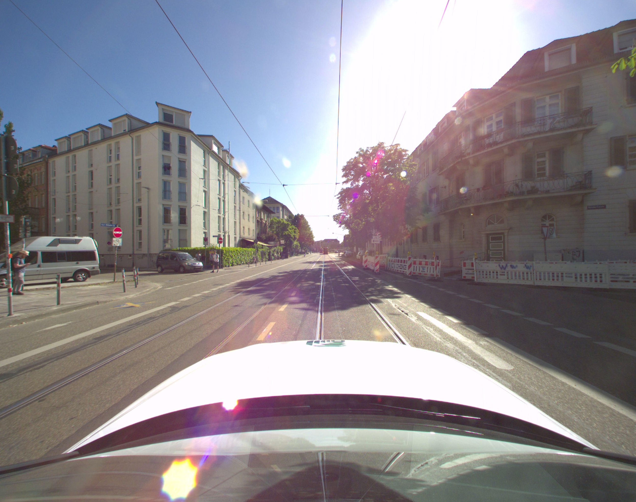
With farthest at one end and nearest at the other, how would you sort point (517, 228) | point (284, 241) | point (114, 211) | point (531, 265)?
point (284, 241) → point (114, 211) → point (517, 228) → point (531, 265)

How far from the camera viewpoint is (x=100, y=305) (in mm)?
7419

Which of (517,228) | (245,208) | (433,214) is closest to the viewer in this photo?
(517,228)

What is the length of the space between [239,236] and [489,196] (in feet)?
125

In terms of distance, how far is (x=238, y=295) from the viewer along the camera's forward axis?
8.60 metres

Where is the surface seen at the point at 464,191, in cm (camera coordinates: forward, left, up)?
(1804, -1076, 433)

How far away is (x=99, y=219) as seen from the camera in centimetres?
3008

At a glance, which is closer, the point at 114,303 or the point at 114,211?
the point at 114,303

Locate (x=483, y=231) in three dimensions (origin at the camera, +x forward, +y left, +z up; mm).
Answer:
(16168, -10942, 1201)

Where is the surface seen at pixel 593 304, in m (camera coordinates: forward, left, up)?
(6.73, -7.66, -1.53)

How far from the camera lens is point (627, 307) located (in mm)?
6326

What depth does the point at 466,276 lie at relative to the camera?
12695 mm

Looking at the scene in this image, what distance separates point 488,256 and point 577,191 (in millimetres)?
5481

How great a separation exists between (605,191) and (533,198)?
3.16 meters

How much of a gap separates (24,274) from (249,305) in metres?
9.46

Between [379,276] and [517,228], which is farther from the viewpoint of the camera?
[517,228]

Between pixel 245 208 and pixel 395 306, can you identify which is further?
pixel 245 208

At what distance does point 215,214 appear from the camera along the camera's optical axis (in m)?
33.8

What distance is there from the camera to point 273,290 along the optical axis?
9139 mm

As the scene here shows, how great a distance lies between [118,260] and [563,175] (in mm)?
41522

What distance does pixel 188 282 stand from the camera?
13.1m

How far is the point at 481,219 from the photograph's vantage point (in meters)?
16.4

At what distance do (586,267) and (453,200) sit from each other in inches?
431
